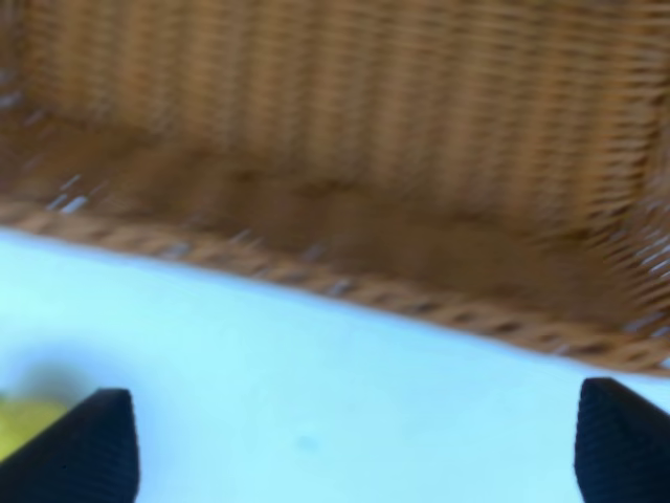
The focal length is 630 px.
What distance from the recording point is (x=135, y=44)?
0.238 metres

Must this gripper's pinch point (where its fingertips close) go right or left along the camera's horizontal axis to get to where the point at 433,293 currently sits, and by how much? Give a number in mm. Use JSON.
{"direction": "right", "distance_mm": 27}

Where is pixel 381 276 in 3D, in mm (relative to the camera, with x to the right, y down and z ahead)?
(15, 6, 197)

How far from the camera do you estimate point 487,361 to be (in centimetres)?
26.8

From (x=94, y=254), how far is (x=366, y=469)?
0.491 ft

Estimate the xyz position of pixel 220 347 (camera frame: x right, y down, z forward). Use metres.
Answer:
(-0.048, 0.039, 0.272)

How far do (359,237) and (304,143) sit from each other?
50 millimetres

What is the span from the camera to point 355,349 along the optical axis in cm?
27.0

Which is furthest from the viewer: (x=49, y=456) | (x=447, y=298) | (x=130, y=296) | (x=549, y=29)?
(x=130, y=296)

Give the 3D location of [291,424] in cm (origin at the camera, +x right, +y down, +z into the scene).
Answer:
(-1.8, 7.4, 27.8)

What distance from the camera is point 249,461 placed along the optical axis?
0.925ft

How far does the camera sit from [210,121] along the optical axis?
24.3cm

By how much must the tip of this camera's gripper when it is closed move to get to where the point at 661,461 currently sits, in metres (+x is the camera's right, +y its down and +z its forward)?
(0.042, -0.001, -0.029)

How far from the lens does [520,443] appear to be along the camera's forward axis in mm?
275

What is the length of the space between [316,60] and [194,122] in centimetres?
5.2

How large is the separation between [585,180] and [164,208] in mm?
154

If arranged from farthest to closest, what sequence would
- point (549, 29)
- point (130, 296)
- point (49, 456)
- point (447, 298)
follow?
1. point (130, 296)
2. point (549, 29)
3. point (447, 298)
4. point (49, 456)

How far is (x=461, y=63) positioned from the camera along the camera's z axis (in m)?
0.233

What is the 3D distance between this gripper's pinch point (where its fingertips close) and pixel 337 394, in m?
0.157

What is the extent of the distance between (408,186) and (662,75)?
0.098 metres

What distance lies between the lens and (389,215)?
0.235 metres

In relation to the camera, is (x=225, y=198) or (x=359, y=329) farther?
(x=359, y=329)

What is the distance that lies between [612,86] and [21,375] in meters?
0.267

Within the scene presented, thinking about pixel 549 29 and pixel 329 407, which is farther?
pixel 329 407

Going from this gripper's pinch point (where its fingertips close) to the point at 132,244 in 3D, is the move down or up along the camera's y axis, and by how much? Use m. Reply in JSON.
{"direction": "up", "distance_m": 0.034}

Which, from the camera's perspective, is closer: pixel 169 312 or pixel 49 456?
pixel 49 456

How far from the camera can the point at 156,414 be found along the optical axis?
279mm
